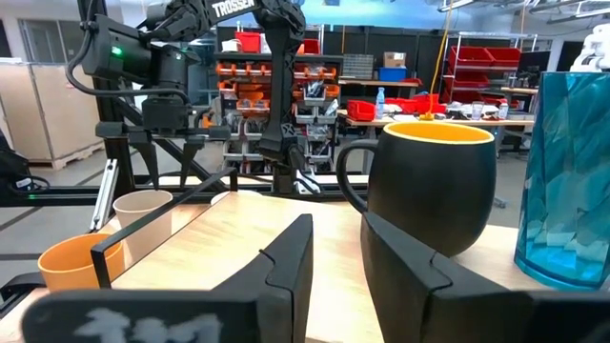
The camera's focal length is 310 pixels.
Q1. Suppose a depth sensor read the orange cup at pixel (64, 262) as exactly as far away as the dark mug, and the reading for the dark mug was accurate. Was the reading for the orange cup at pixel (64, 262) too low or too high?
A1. Too low

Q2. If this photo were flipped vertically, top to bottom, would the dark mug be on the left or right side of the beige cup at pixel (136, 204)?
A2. Right

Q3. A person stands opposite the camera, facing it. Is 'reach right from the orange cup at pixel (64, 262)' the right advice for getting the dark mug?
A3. No

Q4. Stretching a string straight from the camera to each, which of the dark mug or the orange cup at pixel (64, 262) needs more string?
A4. The orange cup

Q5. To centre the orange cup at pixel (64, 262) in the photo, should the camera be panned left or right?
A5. Left

